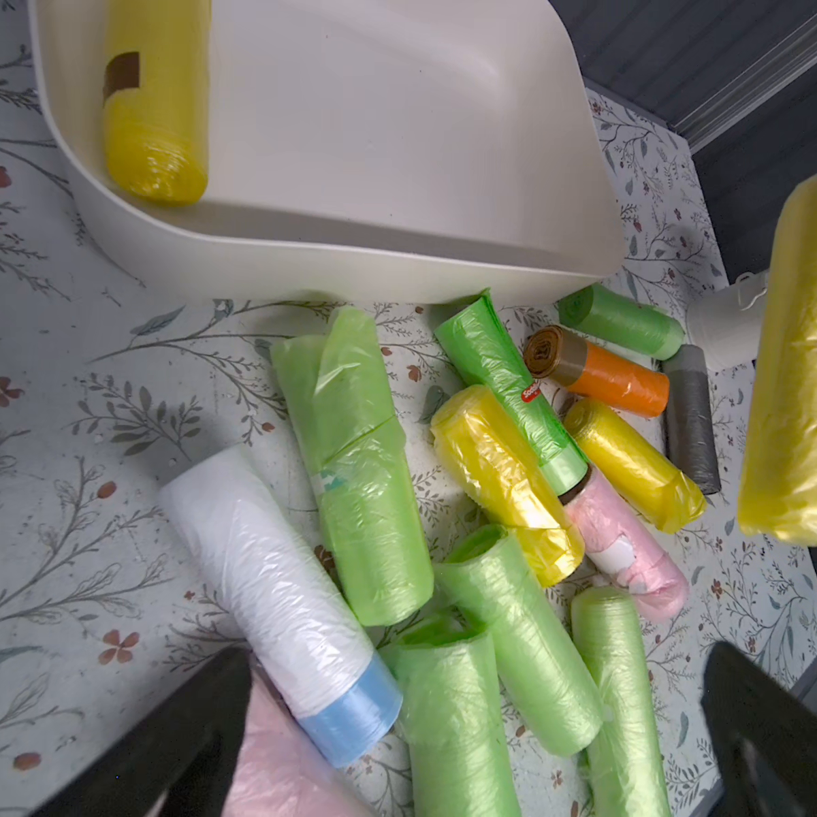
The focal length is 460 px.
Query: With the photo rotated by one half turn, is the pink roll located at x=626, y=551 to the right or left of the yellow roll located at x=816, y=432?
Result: right
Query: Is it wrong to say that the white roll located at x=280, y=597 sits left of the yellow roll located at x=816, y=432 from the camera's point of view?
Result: no
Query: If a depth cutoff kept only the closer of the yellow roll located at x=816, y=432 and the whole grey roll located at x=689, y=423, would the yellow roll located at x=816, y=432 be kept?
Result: yes
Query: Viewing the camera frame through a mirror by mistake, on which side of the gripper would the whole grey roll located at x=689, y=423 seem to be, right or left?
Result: left
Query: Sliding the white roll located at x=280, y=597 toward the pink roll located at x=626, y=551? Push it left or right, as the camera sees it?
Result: right
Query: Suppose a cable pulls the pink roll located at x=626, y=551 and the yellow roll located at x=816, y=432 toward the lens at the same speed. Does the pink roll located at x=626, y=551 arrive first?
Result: no
